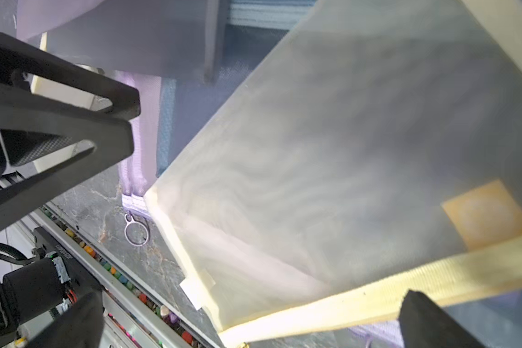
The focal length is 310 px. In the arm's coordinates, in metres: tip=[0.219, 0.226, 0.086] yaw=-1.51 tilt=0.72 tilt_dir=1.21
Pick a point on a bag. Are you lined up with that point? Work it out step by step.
Bag: at (421, 151)
Spot straight below the gripper: (342, 226)
Gap right in the picture ≈ 0.029 m
Gap up in the picture ≈ 0.038 m
Picture right, in the arm's axes = (cos(yaw), sin(yaw)) = (cos(-1.51), sin(-1.51)) = (0.061, -0.998)
Picture up, in the arm's axes = (-sin(yaw), cos(yaw)) = (0.998, 0.061)
Move = gap right × picture right + gap up × picture up = 0.029 × (0.061, -0.998) + 0.038 × (0.998, 0.061) = (0.040, -0.027) m
New position = tip + move = (0.219, 0.226) + (0.040, -0.027) = (0.259, 0.199) m
Length of the move = √(0.040² + (-0.027)²) = 0.048 m
Lined up (within 0.02 m)? 0.048 ≥ 0.02, so no
